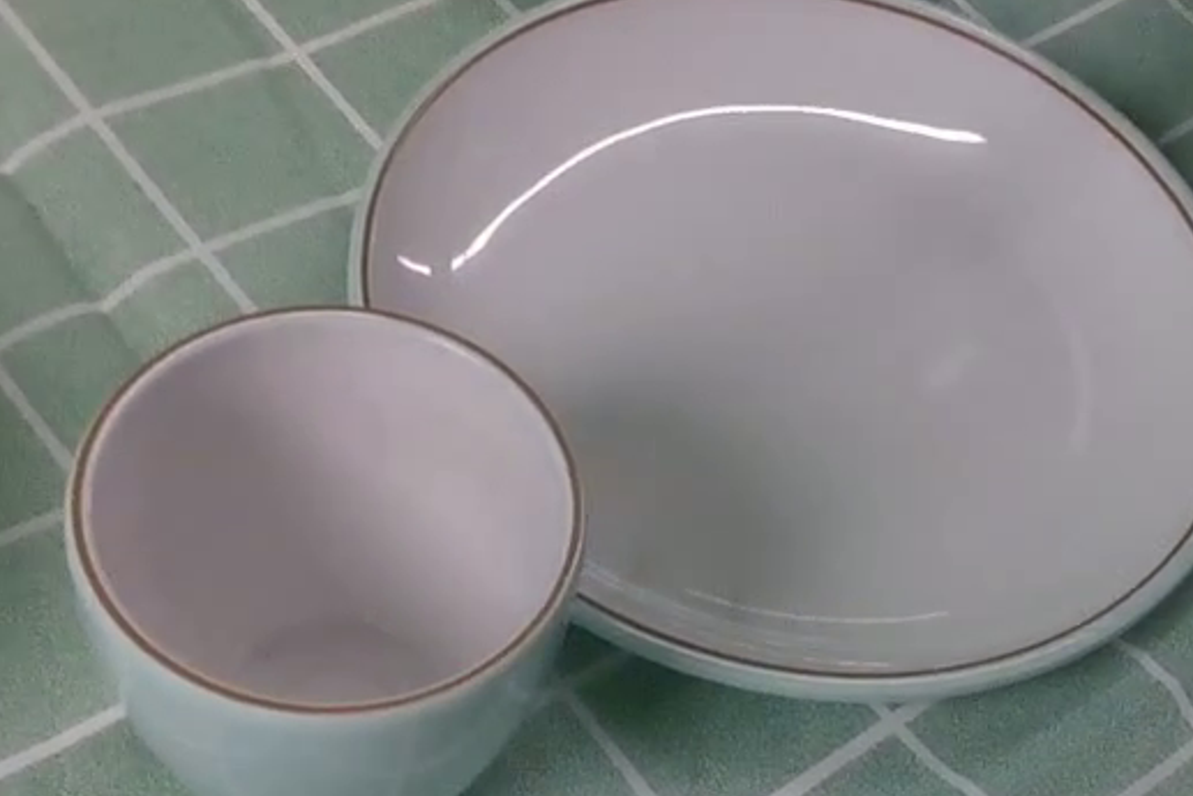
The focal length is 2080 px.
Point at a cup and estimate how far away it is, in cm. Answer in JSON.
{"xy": [326, 506], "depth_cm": 35.3}
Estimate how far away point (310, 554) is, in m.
0.358
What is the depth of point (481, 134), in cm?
42.0
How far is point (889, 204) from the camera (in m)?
0.445
